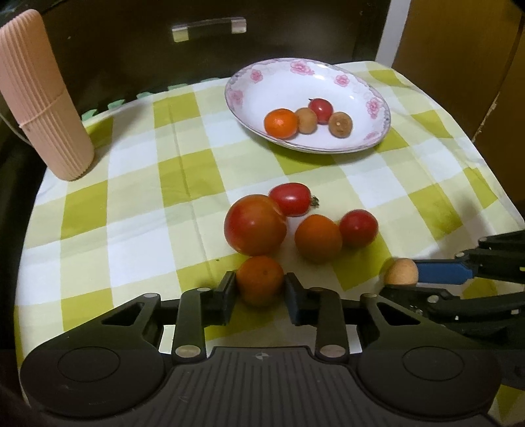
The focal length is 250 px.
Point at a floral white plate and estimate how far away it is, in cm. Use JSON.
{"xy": [328, 76], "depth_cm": 27.7}
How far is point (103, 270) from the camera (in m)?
0.164
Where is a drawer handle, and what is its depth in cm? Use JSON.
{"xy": [209, 29], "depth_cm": 22.1}
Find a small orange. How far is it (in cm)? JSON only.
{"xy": [259, 279], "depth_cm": 13.9}
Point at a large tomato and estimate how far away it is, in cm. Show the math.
Pixel: (254, 224)
Endpoints: (224, 229), (286, 221)
Size in pixels = √((286 - 224)² + (229 - 221)²) = 63 px
Real size ≈ 4.2 cm
Distance from the camera = focal length × real size / size in pixels = 250 × 4.2 / 63 = 16.7 cm
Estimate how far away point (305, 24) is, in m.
0.254
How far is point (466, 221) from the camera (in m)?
0.202
